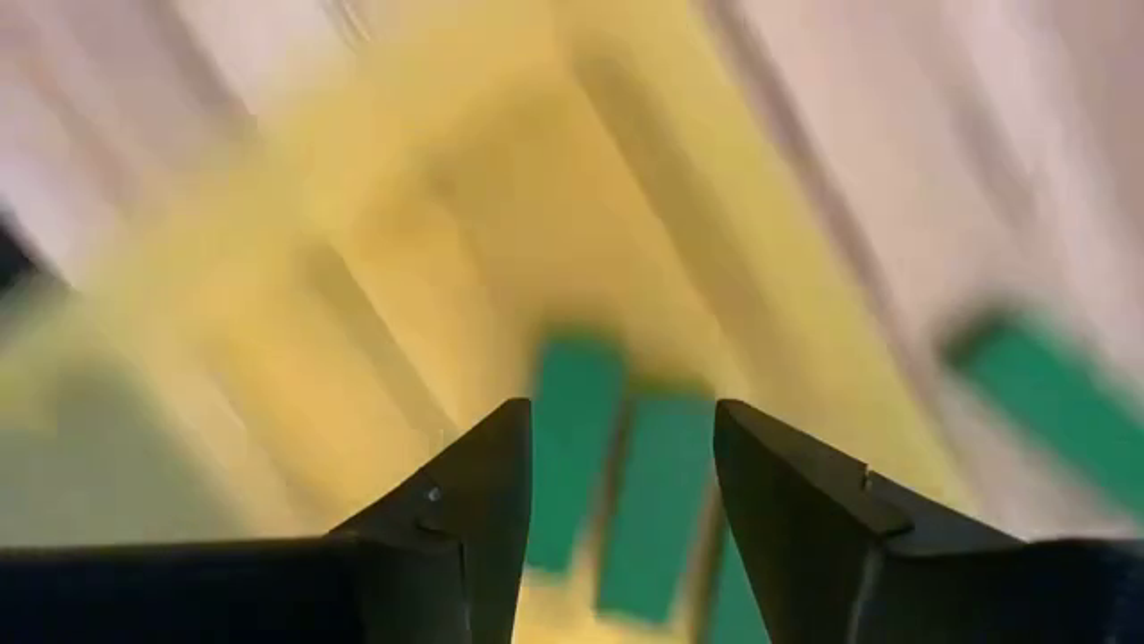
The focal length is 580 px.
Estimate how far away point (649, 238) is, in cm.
16.3
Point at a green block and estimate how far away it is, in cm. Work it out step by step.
Position in the image: (665, 476)
Edges: (618, 498), (699, 514)
Apparent span = sqrt((699 - 618)^2 + (514 - 498)^2) = 83 px
True span ≈ 2.3 cm
Depth = focal length * true span / apparent span = 580 * 2.3 / 83 = 16.1 cm
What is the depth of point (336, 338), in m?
0.185
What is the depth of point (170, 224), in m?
0.184
